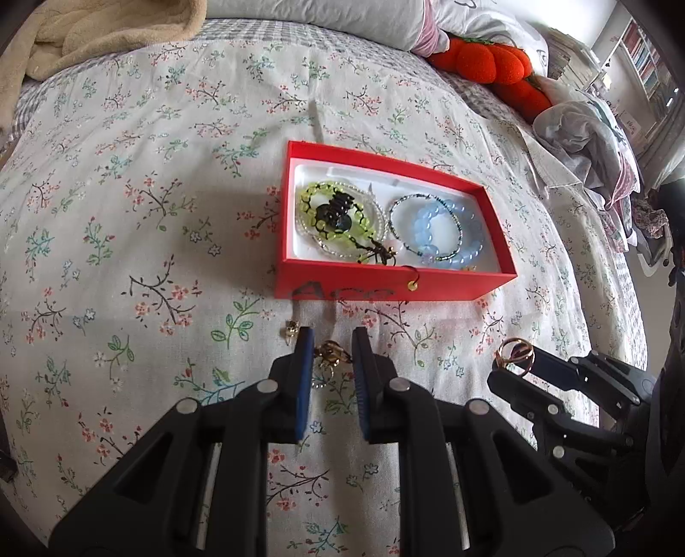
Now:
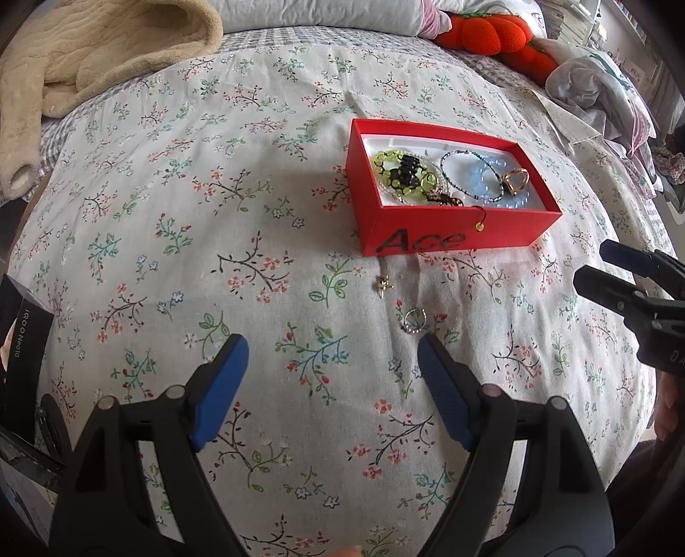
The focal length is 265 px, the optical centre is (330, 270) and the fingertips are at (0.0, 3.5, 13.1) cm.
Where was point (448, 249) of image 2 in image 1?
[375, 299]
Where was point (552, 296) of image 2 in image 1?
[489, 358]
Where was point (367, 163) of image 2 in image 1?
[287, 200]
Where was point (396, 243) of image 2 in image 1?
[309, 292]
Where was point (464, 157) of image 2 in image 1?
[414, 197]
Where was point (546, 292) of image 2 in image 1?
[483, 354]
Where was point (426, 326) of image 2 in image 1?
[332, 382]
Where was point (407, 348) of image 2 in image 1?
[308, 402]
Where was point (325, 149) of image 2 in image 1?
[264, 166]
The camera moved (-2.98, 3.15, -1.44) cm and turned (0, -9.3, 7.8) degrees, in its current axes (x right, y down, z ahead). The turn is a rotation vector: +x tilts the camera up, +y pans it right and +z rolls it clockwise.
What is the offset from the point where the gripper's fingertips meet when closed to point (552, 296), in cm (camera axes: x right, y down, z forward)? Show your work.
Match in image 1: (489, 358)
Lens distortion: too large to triangulate
Depth ≈ 18.4 cm
Right of the camera ≈ 21.0 cm
Down from the camera ≈ 2.5 cm
From the fingertips = (right, down, depth) − fingertips = (21.0, 2.5, 18.4) − (0.0, 3.5, 13.1) = (21.0, -1.0, 5.3) cm
Would the fingertips close on that exact spot? no
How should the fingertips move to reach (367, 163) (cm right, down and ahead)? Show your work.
Match in image 1: (287, 200)
Lens distortion: too large to triangulate
Depth ≈ 15.5 cm
Right of the camera ≈ 2.3 cm
Down from the camera ≈ -6.7 cm
From the fingertips = (right, down, depth) − fingertips = (2.3, -6.7, 15.5) − (0.0, 3.5, 13.1) = (2.3, -10.2, 2.4) cm
Would the fingertips close on that exact spot? no
